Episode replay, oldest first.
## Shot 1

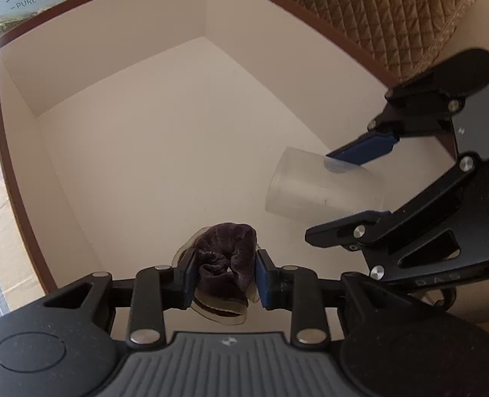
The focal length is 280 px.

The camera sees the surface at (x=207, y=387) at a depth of five centimetres.
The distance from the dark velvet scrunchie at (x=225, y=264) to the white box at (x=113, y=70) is twenty-seven centimetres.
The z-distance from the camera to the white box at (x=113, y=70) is twenty-eight centimetres.
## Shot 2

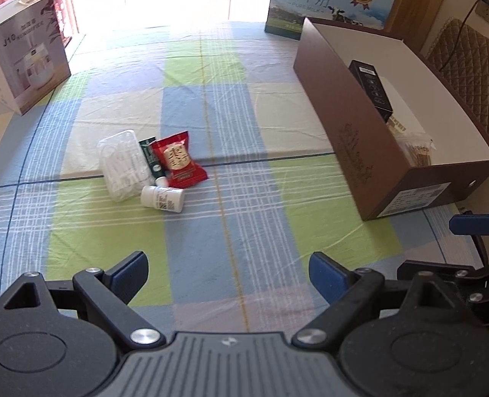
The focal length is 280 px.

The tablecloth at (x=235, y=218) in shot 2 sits thirty-three centimetres from the camera.
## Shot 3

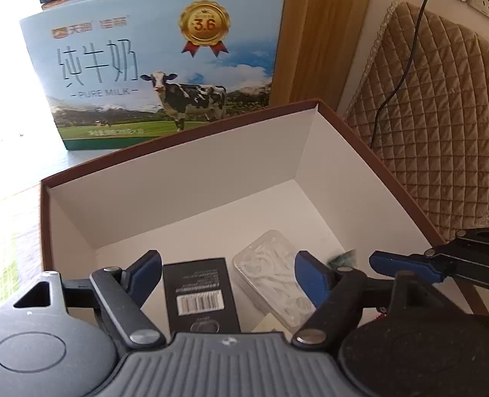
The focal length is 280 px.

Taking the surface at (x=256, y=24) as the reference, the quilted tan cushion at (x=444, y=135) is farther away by twenty-one centimetres.
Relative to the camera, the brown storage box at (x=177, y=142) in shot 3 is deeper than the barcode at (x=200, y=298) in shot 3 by four centimetres.
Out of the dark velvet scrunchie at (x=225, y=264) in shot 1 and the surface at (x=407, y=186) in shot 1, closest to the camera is the dark velvet scrunchie at (x=225, y=264) in shot 1.
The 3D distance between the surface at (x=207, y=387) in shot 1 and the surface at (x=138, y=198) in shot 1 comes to twenty-one centimetres.
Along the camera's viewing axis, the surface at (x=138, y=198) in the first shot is twenty-three centimetres out.
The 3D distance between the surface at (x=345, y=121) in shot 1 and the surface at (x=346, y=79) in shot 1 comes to four centimetres.
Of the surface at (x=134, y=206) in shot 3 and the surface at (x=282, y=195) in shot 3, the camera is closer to the surface at (x=134, y=206) in shot 3.
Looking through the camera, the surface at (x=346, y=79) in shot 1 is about twenty-one centimetres away.
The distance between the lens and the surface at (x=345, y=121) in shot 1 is twenty-four centimetres.
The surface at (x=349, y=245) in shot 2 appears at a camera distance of thirty-three centimetres.
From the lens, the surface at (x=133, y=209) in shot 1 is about twenty-three centimetres away.
